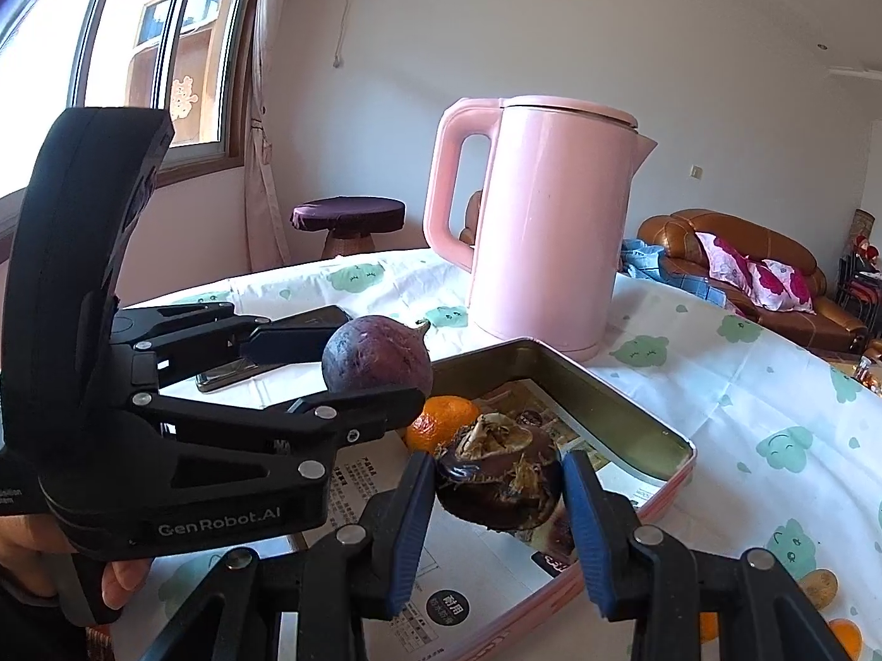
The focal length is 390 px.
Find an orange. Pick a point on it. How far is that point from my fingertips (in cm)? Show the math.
Where the fingertips would meet: pixel (499, 467), depth ~ 12.9 cm
Orange: pixel (444, 414), depth ~ 20.9 cm
Ahead = object depth - fingertip depth = 20.9 - 12.9 = 8.0 cm
Right of the fingertips ~ -2.9 cm
Down from the fingertips ~ -0.7 cm
Total distance = sqrt(ahead**2 + right**2 + down**2) = sqrt(8.0**2 + (-2.9)**2 + (-0.7)**2) = 8.5 cm
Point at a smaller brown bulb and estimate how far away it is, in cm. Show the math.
Position in the image: (500, 468)
Edge pixels: (441, 453), (560, 493)
Span in pixels = sqrt((560 - 441)**2 + (493 - 453)**2) = 126 px
Physical span ~ 3.8 cm
Distance = focal length * physical span / span in pixels = 390 * 3.8 / 126 = 11.8 cm
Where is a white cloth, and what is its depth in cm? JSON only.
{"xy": [809, 468], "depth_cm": 23.9}
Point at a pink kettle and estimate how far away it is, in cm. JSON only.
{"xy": [563, 160], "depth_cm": 26.6}
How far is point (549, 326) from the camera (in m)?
0.329
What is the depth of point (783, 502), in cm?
21.3
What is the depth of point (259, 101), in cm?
145.2
